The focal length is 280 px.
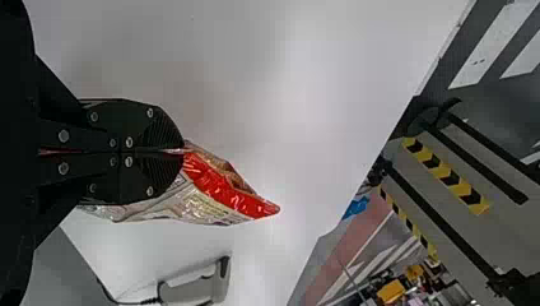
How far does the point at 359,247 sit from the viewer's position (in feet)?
15.650

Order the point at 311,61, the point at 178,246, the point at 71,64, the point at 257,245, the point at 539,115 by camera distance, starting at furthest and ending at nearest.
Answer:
the point at 539,115, the point at 257,245, the point at 178,246, the point at 311,61, the point at 71,64

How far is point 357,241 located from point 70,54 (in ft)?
15.597

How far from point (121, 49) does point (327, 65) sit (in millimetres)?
246

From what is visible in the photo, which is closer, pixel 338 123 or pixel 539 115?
pixel 338 123

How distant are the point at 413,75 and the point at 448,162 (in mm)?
2214

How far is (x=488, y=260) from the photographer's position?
199.5cm

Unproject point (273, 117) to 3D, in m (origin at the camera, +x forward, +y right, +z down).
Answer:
(0.394, 0.004, -0.048)

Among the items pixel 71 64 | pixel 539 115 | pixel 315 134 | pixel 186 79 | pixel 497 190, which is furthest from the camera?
pixel 539 115

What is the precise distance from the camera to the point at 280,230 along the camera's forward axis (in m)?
0.679

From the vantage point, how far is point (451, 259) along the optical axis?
223.9 cm

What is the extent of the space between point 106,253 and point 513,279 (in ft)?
5.462

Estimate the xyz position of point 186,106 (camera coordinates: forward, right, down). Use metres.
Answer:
(0.321, -0.097, -0.053)

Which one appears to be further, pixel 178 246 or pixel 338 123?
pixel 178 246

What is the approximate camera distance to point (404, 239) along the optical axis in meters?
5.830

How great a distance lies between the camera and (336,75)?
1.283ft

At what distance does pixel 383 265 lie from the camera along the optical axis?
732.2 cm

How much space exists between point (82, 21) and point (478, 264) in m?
1.719

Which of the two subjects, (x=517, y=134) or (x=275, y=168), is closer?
(x=275, y=168)

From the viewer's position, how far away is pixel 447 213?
2222 mm

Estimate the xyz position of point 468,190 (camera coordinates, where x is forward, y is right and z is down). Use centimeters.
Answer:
(204.5, 147.8, 29.1)

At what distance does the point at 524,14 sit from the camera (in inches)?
74.96

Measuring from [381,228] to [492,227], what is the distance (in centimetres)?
260.2
